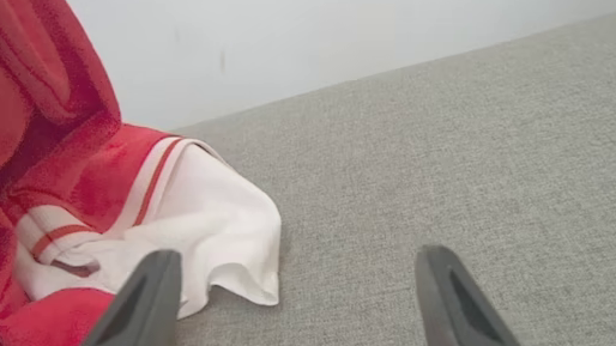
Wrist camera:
Of the surface at <302, 218> and the surface at <599, 55>, the more distant from the viewpoint is the surface at <599, 55>.
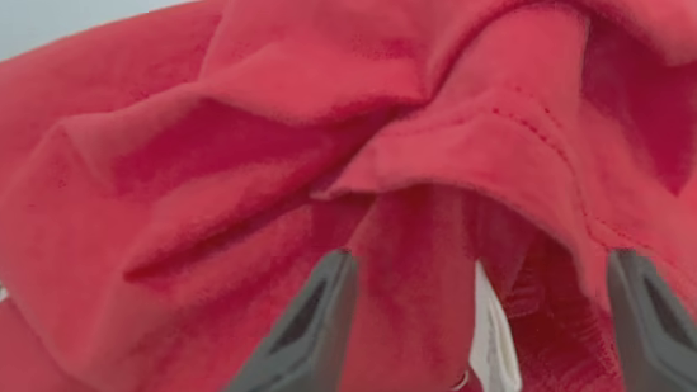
Of the surface at <94, 189> and the red garment near <372, 86>, the more distant from the viewpoint is the surface at <94, 189>.
